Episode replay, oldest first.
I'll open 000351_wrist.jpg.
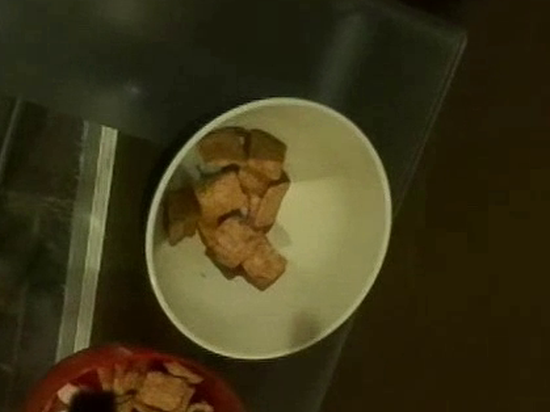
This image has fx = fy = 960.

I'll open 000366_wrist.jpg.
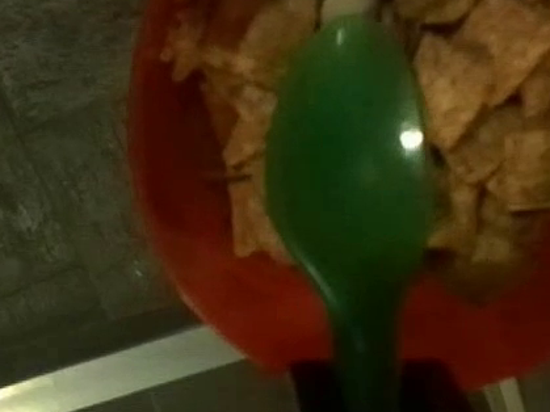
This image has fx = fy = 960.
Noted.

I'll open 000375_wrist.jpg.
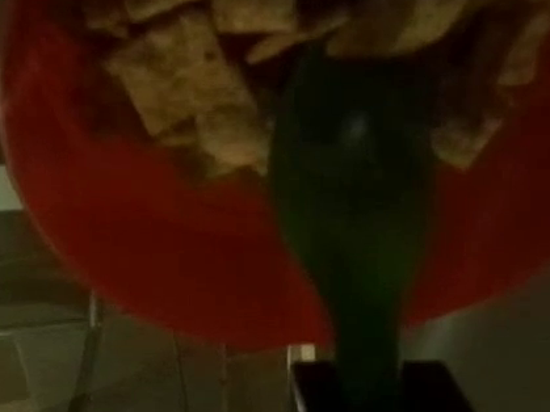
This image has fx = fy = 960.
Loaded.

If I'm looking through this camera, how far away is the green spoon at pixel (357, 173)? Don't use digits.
seventeen centimetres
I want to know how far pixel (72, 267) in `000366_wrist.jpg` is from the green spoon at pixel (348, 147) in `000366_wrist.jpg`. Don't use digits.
ninety-five centimetres
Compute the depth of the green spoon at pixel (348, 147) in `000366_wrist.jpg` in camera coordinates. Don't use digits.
seventeen centimetres
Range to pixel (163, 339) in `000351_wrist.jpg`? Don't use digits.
forty-six centimetres
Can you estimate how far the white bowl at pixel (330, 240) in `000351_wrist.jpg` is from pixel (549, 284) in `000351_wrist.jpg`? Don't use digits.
ten centimetres
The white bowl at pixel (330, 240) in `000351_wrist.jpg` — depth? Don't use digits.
forty-five centimetres
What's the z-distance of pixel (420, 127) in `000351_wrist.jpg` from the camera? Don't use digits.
fifty-one centimetres
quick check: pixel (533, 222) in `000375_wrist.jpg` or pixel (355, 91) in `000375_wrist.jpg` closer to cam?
pixel (355, 91) in `000375_wrist.jpg`
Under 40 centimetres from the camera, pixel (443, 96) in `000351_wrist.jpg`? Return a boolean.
false
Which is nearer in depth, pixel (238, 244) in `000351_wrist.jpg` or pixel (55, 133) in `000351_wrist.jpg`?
pixel (238, 244) in `000351_wrist.jpg`
